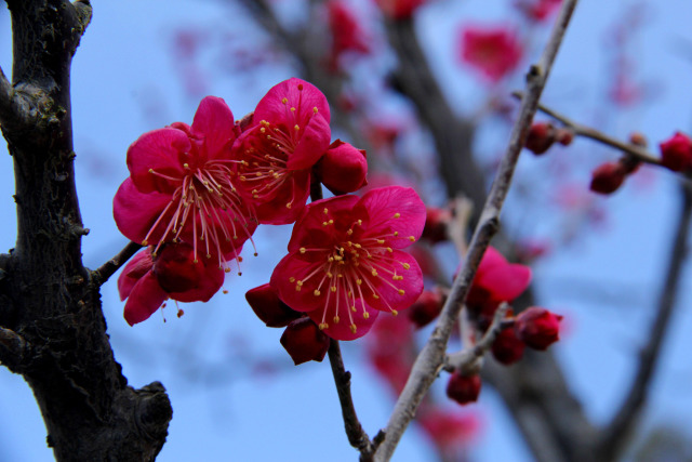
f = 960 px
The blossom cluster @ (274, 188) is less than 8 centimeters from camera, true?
no

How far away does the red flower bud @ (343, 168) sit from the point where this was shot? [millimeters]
approximately 148 millimeters

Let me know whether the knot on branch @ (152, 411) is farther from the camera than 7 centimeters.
yes

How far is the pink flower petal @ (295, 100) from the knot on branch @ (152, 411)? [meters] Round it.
approximately 0.06 meters

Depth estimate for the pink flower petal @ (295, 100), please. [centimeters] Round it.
approximately 16 centimeters

